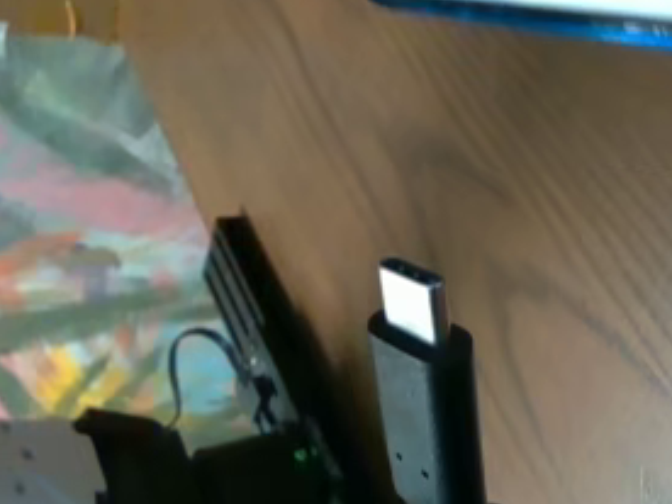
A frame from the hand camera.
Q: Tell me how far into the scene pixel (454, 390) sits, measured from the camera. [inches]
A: 3 in
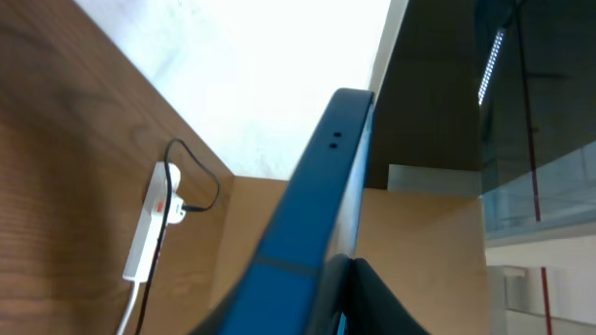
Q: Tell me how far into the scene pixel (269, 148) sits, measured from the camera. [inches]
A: 30 in
